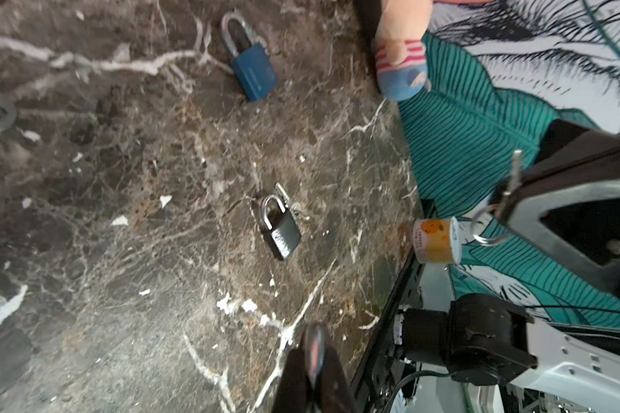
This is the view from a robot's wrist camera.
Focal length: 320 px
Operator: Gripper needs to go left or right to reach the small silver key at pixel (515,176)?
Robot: right
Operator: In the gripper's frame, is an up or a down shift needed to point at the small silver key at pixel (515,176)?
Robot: up
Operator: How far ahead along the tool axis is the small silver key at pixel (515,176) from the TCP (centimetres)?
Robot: 6.2 centimetres
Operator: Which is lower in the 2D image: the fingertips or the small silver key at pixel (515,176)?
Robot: the fingertips
